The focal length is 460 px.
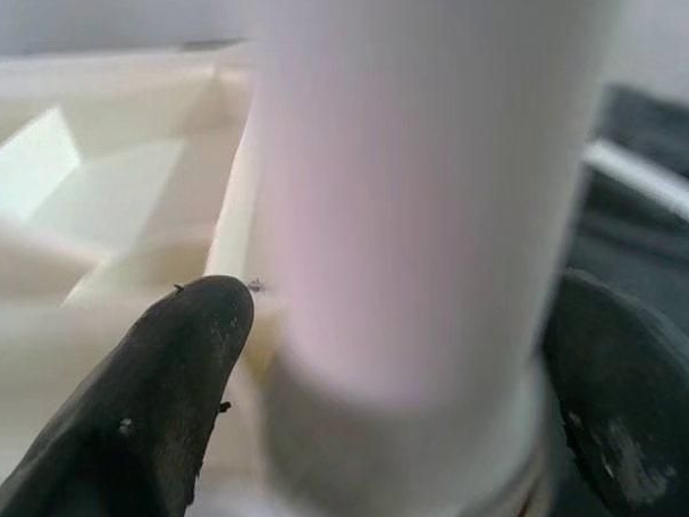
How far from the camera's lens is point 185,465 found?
0.227ft

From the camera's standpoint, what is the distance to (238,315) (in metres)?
0.086

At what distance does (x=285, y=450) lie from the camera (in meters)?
0.083

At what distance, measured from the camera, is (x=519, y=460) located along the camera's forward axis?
8.0 centimetres

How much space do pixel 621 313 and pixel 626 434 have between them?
0.017 meters

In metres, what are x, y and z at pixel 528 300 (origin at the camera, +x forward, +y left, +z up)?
(0.070, -0.028, -0.006)

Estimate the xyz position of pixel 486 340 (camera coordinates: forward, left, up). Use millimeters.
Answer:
(67, -21, -12)

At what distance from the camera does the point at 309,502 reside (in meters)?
0.079

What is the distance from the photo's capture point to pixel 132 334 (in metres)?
0.071

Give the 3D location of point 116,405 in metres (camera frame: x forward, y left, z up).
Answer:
(0.059, 0.029, -0.018)

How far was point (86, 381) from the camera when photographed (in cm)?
6.4

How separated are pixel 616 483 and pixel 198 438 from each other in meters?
0.063

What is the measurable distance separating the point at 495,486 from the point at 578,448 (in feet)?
0.051

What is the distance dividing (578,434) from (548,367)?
11 mm

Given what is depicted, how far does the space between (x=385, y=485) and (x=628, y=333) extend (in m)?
0.044

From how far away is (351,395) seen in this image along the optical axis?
7.3cm

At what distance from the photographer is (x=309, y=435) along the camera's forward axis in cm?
7.9
